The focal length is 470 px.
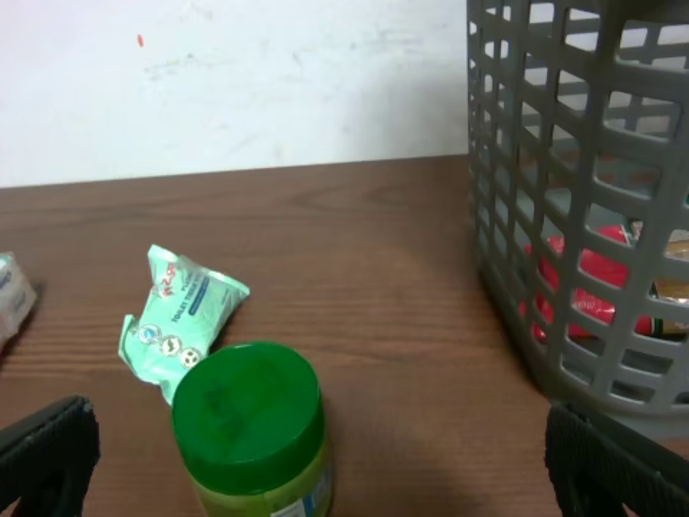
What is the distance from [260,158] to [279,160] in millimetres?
25

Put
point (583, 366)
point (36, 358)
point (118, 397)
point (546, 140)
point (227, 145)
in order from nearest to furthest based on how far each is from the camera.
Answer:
point (546, 140) < point (583, 366) < point (118, 397) < point (36, 358) < point (227, 145)

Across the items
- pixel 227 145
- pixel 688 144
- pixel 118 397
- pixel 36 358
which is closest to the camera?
pixel 688 144

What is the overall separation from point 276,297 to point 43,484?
12.23 inches

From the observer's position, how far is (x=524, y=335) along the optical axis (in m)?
0.30

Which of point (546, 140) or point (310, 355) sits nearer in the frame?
point (546, 140)

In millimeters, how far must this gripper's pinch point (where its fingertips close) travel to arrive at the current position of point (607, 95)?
156

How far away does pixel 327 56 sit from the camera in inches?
21.37

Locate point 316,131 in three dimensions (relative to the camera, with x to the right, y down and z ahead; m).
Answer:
(-0.037, -0.162, 0.593)

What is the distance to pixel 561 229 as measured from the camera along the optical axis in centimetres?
22.0

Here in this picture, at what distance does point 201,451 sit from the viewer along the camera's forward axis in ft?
0.60

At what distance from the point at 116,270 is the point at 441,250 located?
12.15 inches

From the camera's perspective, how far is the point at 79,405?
0.09 m

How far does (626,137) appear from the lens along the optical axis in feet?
0.56

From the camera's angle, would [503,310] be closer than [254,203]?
Yes

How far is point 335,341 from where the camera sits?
1.140 ft

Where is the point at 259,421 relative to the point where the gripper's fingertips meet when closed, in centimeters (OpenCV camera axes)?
(-3.0, 3.5, 9.9)

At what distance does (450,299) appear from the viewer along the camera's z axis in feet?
1.25

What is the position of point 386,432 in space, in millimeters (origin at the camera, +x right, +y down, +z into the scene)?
(25, 105, 281)

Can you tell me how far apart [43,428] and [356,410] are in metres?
0.24

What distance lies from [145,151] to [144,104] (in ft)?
0.21

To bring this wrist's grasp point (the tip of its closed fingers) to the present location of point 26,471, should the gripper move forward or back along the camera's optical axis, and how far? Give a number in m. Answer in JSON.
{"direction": "back", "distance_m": 0.022}

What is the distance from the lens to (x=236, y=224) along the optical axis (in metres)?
0.50

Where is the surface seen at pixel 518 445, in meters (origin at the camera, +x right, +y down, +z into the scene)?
(0.100, 0.108, 0.272)

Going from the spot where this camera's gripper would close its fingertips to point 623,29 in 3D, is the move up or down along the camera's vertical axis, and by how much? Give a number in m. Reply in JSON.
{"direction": "up", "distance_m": 0.109}

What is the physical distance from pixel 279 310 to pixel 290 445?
197mm

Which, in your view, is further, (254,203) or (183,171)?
(183,171)
